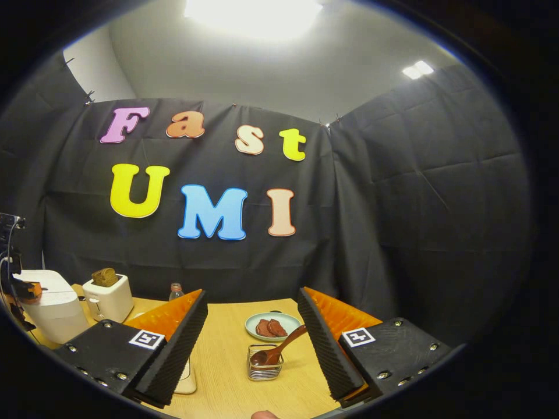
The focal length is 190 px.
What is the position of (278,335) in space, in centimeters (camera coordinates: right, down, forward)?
(1.5, 44.9, 46.5)

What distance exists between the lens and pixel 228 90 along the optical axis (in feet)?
6.217

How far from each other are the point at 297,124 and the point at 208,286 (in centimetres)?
138.1

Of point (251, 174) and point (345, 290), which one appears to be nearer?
point (345, 290)

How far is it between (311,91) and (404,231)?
85.75 inches

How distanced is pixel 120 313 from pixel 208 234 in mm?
598

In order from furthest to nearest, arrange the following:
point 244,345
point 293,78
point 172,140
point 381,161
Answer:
1. point 293,78
2. point 381,161
3. point 172,140
4. point 244,345

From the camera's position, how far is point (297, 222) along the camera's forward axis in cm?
107.6

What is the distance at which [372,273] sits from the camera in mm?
834

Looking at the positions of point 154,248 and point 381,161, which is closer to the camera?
point 154,248

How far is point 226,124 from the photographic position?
102.7 cm

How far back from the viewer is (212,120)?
97.7 centimetres

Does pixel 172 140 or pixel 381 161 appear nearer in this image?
pixel 172 140

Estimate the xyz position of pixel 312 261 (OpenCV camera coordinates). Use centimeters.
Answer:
(20.1, 33.9, 104.0)

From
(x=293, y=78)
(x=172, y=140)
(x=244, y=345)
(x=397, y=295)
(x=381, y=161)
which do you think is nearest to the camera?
(x=244, y=345)

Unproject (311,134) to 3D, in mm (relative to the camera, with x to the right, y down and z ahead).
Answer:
(273, -668, 1355)

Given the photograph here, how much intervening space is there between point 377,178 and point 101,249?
5.142ft

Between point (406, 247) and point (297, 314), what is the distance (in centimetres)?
61.6

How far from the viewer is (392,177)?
88.8cm

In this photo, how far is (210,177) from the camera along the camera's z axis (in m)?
0.918

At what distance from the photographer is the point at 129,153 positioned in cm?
70.7

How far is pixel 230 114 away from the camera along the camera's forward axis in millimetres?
1058

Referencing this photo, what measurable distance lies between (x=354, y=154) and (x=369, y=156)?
13.8 centimetres
